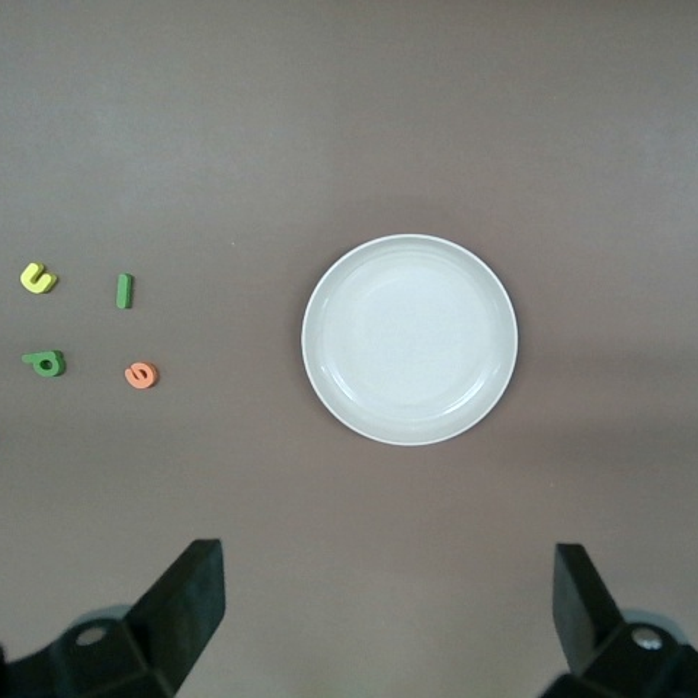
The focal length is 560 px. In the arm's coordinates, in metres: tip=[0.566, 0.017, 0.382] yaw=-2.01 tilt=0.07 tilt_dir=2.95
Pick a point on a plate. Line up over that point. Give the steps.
Plate: pixel (409, 327)
Spot straight below the gripper: (409, 341)
Offset right in the picture ≈ 0.001 m
Offset up in the picture ≈ 0.013 m
Picture right, in the arm's axes = (cos(yaw), sin(yaw)) = (cos(-2.01), sin(-2.01)) = (-0.425, -0.905)
Picture up, in the arm's axes = (-sin(yaw), cos(yaw)) = (0.905, -0.425)
Move = offset right · picture right + offset up · picture up = 0.001 · (-0.425, -0.905) + 0.013 · (0.905, -0.425) = (0.011, -0.006) m
Goal = tip + move = (0.566, 0.017) + (0.011, -0.006) = (0.577, 0.011) m
Distance to move = √(0.011² + (-0.006)²) = 0.013 m
Lined up already (within 0.02 m)? 0.013 < 0.02, so yes
